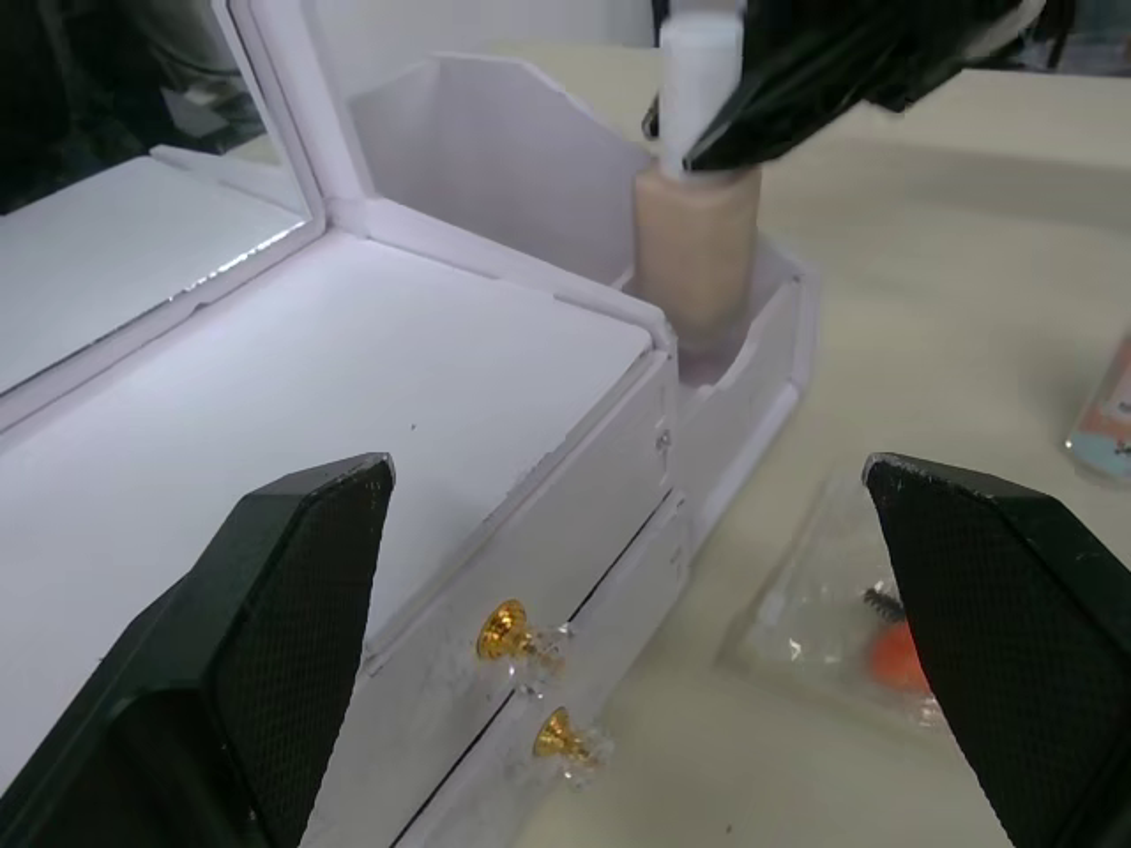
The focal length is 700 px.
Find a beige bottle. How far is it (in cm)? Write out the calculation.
Pixel: (702, 246)
Endpoints: (635, 182), (759, 182)
Size in pixels = 759 - 635 = 124 px
Physical size ~ 4.1 cm
Distance = focal length * physical size / size in pixels = 700 * 4.1 / 124 = 23.1 cm
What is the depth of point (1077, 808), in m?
0.061
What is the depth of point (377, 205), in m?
0.220
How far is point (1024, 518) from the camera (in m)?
0.071
